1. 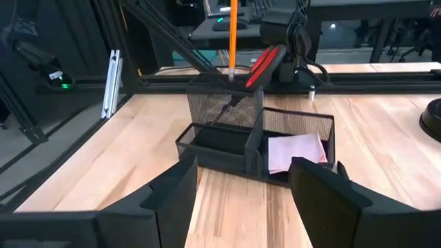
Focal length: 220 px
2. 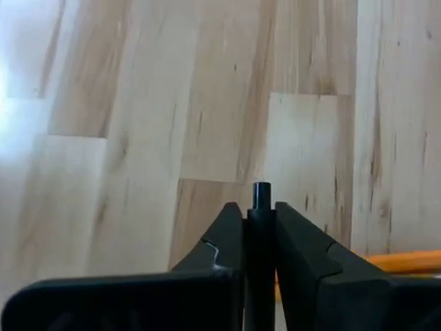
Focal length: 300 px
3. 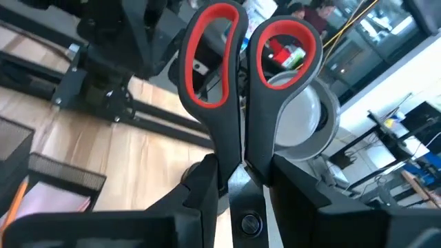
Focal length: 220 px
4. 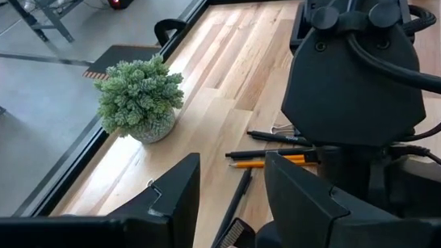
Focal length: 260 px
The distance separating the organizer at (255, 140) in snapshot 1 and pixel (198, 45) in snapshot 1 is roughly 570 mm.
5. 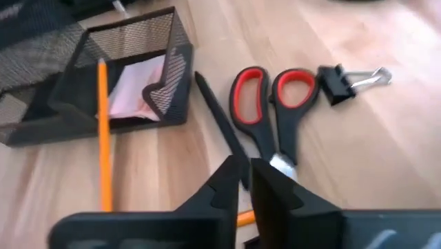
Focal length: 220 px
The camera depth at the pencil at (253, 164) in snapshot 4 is 391 mm.
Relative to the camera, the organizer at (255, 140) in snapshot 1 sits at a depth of 320 mm.
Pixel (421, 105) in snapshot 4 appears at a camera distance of 113 mm.
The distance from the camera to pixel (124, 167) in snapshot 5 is 195 mm.
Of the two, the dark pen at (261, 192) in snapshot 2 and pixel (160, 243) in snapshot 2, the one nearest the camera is the dark pen at (261, 192) in snapshot 2.
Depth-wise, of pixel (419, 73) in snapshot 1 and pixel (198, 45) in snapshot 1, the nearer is pixel (419, 73) in snapshot 1.
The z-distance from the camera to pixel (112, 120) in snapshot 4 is 403 mm.
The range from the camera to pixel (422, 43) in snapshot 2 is 150 mm.
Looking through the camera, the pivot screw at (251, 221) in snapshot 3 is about 92 mm away.
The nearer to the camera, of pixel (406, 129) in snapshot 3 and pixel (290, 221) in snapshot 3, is pixel (290, 221) in snapshot 3.
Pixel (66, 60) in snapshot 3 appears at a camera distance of 512 mm.
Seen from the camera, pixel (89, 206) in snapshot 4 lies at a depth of 432 mm.
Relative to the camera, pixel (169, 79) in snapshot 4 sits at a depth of 415 mm.
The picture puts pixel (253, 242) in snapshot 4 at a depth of 320 mm.
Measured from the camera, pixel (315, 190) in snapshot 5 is 150 mm away.
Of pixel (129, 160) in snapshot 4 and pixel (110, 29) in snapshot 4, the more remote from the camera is pixel (110, 29) in snapshot 4.
